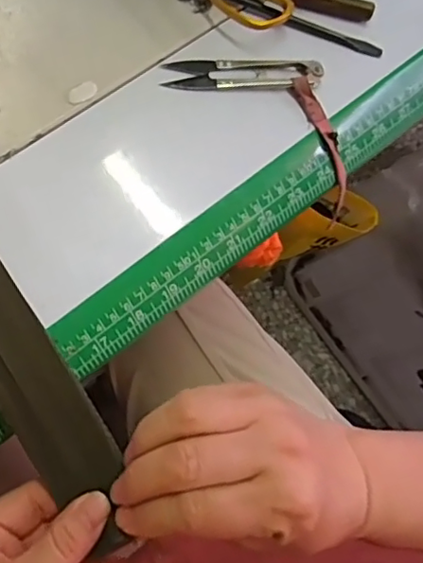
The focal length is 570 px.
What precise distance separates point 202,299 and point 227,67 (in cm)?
21.5

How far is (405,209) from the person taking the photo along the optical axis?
0.704 metres

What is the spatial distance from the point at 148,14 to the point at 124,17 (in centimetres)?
1.7

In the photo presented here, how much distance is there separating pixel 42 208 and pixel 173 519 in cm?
17.5

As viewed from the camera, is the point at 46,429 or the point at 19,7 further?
the point at 19,7

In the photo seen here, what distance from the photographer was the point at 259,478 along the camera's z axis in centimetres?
25.7

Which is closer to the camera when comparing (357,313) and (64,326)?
(64,326)

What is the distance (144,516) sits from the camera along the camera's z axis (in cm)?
27.2

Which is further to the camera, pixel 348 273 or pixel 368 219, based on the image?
pixel 348 273

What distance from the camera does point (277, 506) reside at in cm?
25.5

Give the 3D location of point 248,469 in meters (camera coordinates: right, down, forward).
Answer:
(0.013, 0.074, 0.257)

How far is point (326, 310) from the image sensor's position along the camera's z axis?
109.2 cm

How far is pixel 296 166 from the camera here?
0.364 meters

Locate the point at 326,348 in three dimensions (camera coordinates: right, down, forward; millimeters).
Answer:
(197, 110, 1104)

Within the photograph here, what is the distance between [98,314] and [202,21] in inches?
8.21

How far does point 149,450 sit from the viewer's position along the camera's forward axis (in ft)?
0.882

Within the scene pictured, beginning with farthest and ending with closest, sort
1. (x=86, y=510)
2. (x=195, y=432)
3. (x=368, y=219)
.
(x=368, y=219) → (x=86, y=510) → (x=195, y=432)

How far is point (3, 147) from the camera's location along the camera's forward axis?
329mm

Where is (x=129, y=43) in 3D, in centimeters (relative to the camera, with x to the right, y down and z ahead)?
(-5.4, -15.9, 35.8)

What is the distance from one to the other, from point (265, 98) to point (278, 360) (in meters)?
0.241

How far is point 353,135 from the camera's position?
37.8 cm

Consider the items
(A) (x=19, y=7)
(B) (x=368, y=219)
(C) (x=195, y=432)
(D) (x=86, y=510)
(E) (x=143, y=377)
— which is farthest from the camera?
(B) (x=368, y=219)

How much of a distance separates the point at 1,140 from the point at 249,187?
0.512ft
